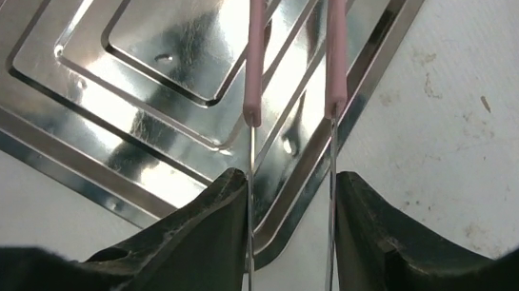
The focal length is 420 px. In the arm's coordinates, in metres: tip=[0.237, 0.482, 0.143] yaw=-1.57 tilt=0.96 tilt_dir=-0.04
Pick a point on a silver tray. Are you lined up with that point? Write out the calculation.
Silver tray: pixel (81, 57)
Going straight down, the gripper lands at: (282, 170)
Error right in the image: about -0.133 m
Error up in the image: about 0.074 m
Image right, in the arm's axes = (cos(yaw), sin(yaw)) = (cos(-1.57), sin(-1.57)) = (0.001, -1.000)
Image up, in the arm's axes = (-sin(yaw), cos(yaw)) = (1.000, 0.001)
Move = error right * image right + error up * image up = -0.133 * (0.001, -1.000) + 0.074 * (1.000, 0.001) = (0.074, 0.133) m
Target = tip + move = (0.237, 0.482) + (0.074, 0.133) = (0.311, 0.615) m
Length of the move = sqrt(0.074^2 + 0.133^2) = 0.152 m
Lined up (within 0.02 m)? 0.152 >= 0.02, so no
